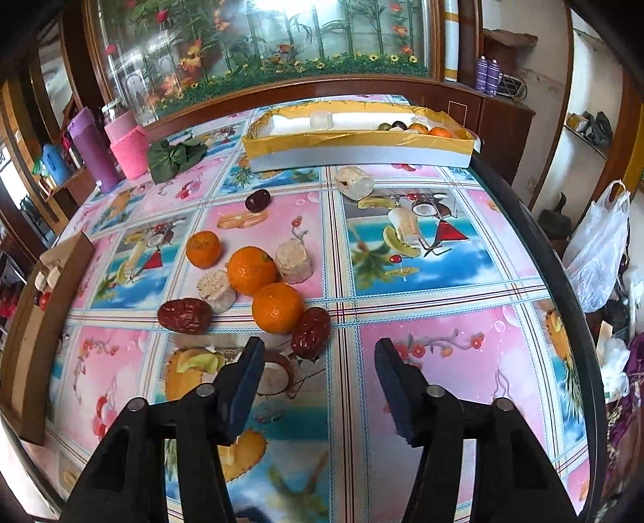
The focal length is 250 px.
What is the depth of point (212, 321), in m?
0.170
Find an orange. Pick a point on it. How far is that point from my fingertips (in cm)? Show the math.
Where the fingertips would meet: at (320, 345), depth ≈ 12.9 cm
Orange: at (278, 305), depth ≈ 14.5 cm
Ahead = object depth - fingertip depth = 14.5 - 12.9 = 1.6 cm
Right of the fingertips ≈ -2.5 cm
Down from the fingertips ≈ -2.0 cm
Total distance = √(ahead² + right² + down²) = √(1.6² + (-2.5)² + (-2.0)²) = 3.6 cm
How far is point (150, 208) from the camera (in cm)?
28.8
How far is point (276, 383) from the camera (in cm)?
14.0
